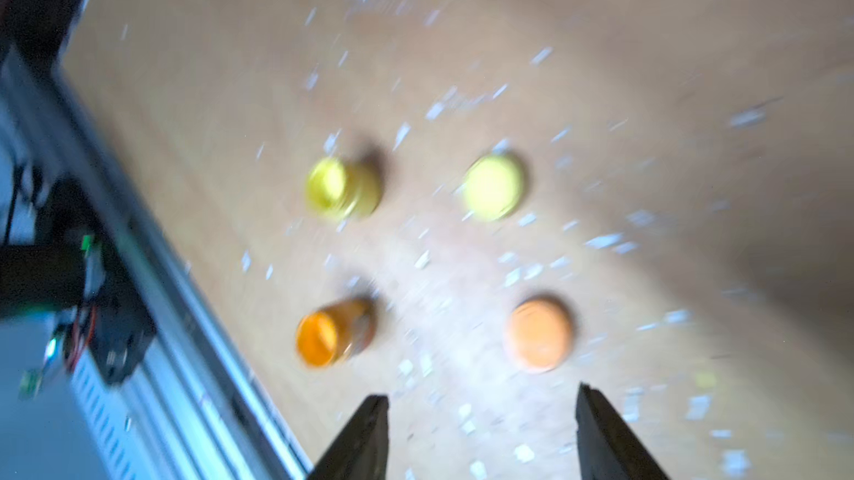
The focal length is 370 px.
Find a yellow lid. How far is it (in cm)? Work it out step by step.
Pixel: (493, 186)
Edge pixels: (472, 212), (518, 158)
Size in pixels = √((518 - 472)² + (212 - 158)²) = 71 px
Physical size ≈ 3.8 cm
Distance = focal length · physical size / size in pixels = 370 · 3.8 / 71 = 19.8 cm
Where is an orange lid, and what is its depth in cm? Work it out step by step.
Pixel: (538, 335)
Edge pixels: (513, 360), (568, 306)
Size in pixels = √((568 - 513)² + (360 - 306)²) = 77 px
Physical size ≈ 3.9 cm
Distance = focal length · physical size / size in pixels = 370 · 3.9 / 77 = 18.7 cm
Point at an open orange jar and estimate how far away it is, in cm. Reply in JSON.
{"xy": [332, 332], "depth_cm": 20.9}
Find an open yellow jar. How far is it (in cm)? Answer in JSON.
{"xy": [341, 187], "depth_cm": 21.7}
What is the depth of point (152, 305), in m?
0.316
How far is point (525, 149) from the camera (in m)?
0.206
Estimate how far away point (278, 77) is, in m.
0.280
